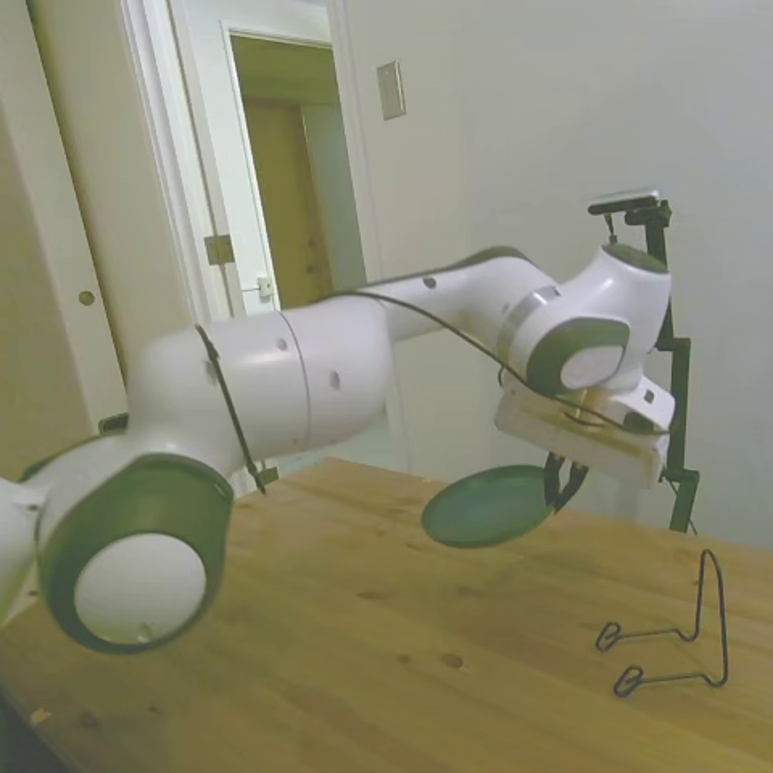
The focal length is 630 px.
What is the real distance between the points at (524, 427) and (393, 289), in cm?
25.9
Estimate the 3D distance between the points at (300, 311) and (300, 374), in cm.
5.6
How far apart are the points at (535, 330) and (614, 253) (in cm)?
10.7
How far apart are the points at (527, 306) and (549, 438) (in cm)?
21.6
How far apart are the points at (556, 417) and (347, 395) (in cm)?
33.6
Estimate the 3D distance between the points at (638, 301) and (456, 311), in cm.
17.1
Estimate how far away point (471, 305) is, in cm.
61.4
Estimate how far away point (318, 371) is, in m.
0.434
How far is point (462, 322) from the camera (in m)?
0.632
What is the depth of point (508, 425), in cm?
74.8
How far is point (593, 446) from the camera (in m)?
0.703
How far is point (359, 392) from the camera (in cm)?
45.4
